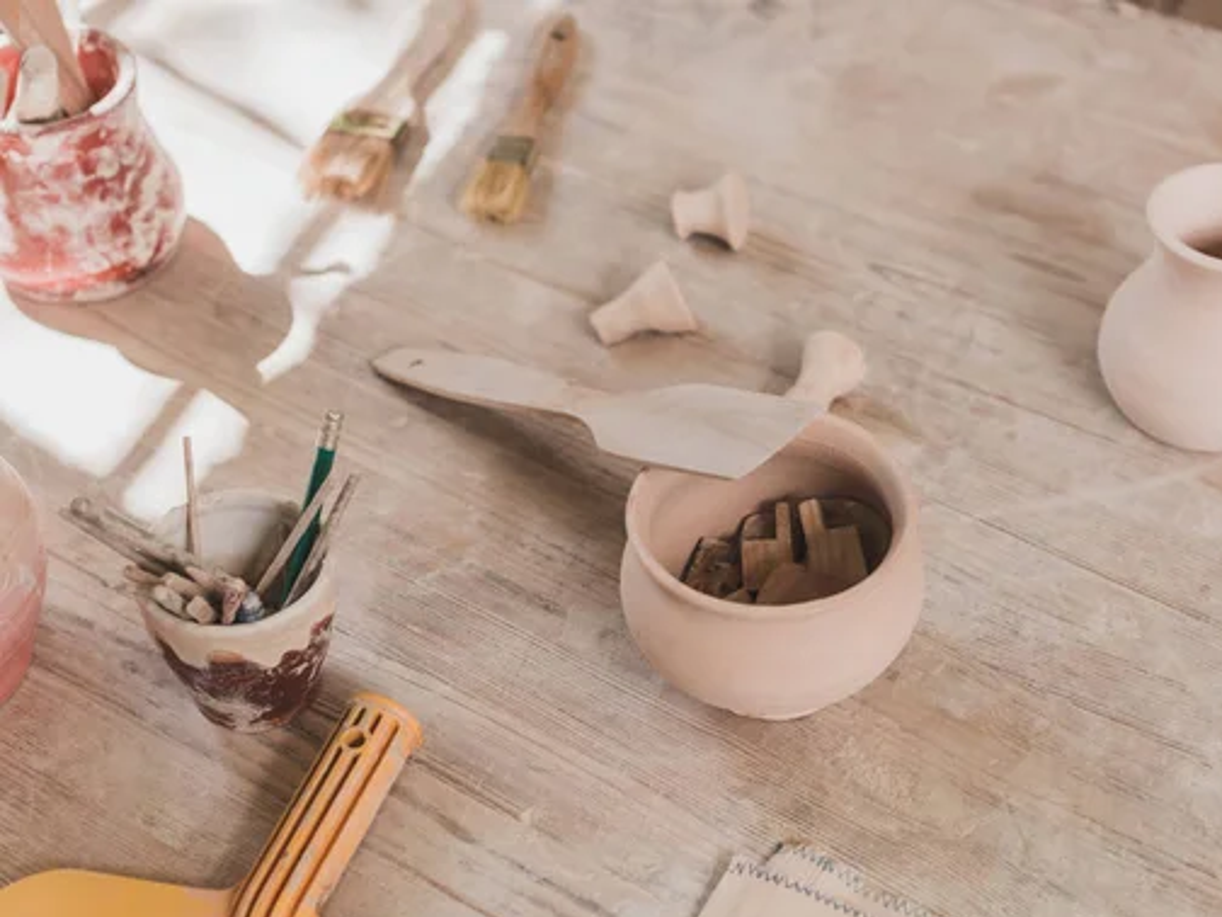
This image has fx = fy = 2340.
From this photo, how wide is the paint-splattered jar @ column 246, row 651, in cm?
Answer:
7.9 cm
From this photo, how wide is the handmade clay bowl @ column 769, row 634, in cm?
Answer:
12.9 cm
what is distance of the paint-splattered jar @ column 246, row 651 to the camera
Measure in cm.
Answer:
98.2 cm
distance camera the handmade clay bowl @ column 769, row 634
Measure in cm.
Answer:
97.7 cm
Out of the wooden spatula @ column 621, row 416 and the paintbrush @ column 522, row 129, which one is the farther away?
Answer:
the paintbrush
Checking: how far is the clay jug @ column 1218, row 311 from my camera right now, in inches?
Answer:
43.5 in
